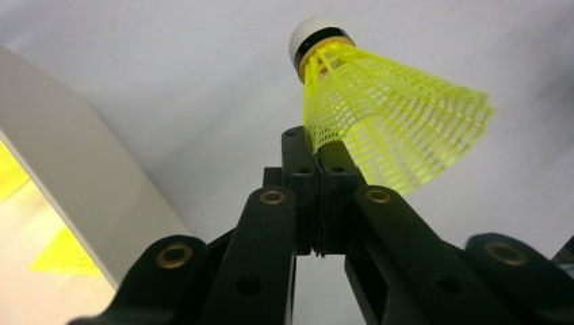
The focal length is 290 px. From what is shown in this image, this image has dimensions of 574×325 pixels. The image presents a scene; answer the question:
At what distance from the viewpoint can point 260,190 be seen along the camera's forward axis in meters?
0.084

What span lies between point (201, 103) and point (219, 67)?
1.45 inches

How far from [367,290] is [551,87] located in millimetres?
335

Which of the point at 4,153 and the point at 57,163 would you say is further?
the point at 4,153

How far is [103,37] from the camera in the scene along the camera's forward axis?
0.250m

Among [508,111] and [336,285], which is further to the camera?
[508,111]

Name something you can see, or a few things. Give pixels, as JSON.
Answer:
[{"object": "shuttlecock", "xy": [393, 127]}]

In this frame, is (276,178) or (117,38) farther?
(117,38)

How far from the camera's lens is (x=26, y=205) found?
0.225 meters

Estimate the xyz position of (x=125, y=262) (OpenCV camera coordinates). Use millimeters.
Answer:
(-58, 36, 105)

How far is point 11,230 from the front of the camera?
8.71 inches

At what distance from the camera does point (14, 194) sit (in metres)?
0.224

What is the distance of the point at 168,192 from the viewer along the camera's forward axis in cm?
23.8

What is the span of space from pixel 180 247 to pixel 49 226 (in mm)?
229

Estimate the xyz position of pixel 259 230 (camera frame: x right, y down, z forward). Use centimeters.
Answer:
(-0.6, 1.5, 6.7)

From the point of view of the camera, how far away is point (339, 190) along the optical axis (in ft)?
0.282

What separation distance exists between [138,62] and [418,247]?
0.868ft

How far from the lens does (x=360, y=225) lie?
0.244 ft
